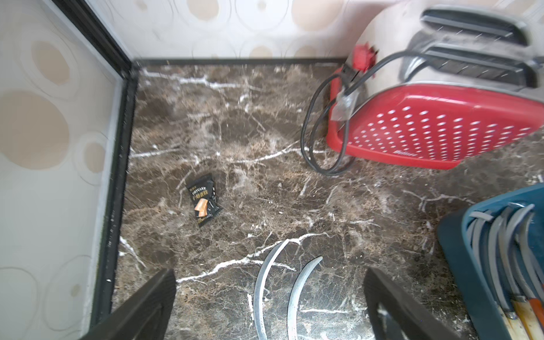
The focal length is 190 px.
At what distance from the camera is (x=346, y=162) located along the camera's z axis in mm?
412

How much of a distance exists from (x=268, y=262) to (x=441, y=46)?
39.2cm

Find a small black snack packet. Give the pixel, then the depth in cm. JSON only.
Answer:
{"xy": [203, 202], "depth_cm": 35.0}

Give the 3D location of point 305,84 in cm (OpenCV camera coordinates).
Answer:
(7.9, -18.7, 45.5)

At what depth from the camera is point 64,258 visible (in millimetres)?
318

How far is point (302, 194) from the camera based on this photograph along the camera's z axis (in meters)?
0.388

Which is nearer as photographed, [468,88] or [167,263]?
[468,88]

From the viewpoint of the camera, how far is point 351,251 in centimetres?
36.7

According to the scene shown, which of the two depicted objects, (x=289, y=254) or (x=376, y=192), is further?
(x=376, y=192)

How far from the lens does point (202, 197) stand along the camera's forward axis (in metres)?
0.352

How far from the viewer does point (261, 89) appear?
44.3 centimetres

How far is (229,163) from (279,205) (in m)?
0.126

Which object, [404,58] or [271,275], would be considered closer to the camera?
[404,58]

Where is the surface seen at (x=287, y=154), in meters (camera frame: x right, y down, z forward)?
(0.032, -0.030, 0.407)

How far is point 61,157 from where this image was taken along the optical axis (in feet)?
1.052

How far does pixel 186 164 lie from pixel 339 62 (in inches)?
17.04

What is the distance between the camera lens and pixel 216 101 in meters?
0.427

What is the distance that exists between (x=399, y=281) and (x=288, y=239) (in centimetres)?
21.3
